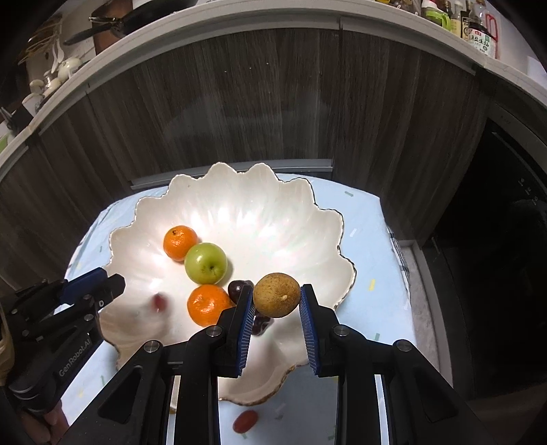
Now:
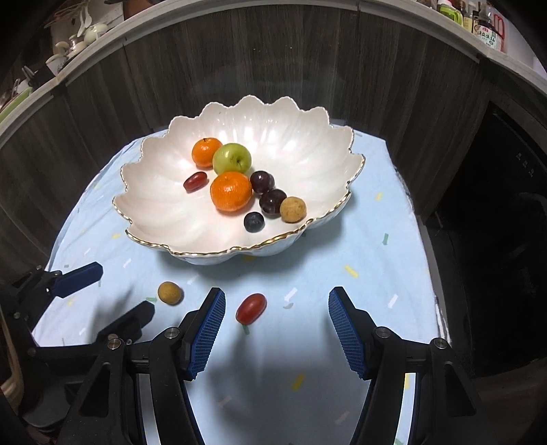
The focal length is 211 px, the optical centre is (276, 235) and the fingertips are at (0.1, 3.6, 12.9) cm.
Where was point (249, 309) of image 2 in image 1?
[243, 424]
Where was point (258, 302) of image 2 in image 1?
[251, 419]
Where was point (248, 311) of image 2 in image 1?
[243, 426]
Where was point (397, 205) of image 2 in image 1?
[392, 293]
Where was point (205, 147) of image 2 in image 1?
[176, 241]
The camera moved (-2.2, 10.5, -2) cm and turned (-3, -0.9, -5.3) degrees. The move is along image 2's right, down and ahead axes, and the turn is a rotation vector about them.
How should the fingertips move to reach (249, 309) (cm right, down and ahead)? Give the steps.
Match in image 1: (243, 424)
Lens distortion: too large to triangulate
Depth by eye ~ 16.8 cm
Right of the camera ~ -2.3 cm
Down from the camera ~ 6.2 cm
From the fingertips = (right, down, depth) - fingertips = (-2.3, 6.2, 16.8) - (0.1, 3.6, 12.9) = (-2.4, 2.6, 3.9) cm
Between the fingers? no
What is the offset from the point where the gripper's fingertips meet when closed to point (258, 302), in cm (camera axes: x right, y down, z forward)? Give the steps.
Match in image 1: (251, 419)
Lens distortion: too large to triangulate
Depth by eye ~ 17.1 cm
Right of the camera ~ -1.5 cm
Down from the camera ~ 5.7 cm
From the fingertips = (right, down, depth) - fingertips = (-1.5, 5.7, 17.1) - (0.1, 3.6, 12.9) = (-1.6, 2.1, 4.2) cm
Between the fingers? no
